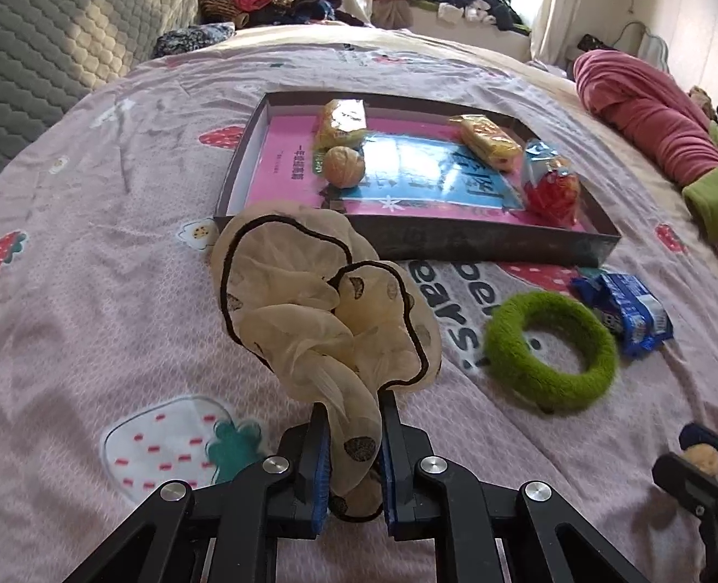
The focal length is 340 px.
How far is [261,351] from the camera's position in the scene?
0.315 ft

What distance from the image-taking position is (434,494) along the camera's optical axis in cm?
6.8

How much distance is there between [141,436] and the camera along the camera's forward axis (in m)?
0.115

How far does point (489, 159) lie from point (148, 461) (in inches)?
13.75

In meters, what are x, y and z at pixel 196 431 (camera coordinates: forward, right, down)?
(0.123, -0.070, 0.059)

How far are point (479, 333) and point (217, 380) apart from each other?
0.447 feet

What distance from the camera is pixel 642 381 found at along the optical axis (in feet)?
0.499

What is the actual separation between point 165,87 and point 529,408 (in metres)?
0.625

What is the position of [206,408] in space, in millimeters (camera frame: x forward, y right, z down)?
(131, -67, 50)

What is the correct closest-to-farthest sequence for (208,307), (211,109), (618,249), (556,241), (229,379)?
(229,379), (208,307), (556,241), (618,249), (211,109)

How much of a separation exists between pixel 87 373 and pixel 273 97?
0.322m

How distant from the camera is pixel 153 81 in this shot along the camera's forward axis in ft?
1.451

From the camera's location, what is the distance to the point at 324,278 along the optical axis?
10.7cm

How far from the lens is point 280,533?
6.2 cm

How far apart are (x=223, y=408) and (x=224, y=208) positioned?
121 mm

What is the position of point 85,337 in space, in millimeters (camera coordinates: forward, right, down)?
(139, -151, 22)

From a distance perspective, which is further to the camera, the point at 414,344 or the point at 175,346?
the point at 175,346

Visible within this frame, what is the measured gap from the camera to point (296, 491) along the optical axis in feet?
0.231

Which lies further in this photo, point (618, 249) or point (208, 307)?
point (618, 249)

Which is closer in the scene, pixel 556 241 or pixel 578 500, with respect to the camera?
pixel 578 500

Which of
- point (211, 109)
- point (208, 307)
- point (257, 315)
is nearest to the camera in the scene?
point (257, 315)

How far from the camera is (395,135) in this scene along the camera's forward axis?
12.68 inches

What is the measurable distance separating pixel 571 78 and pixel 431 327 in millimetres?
3194
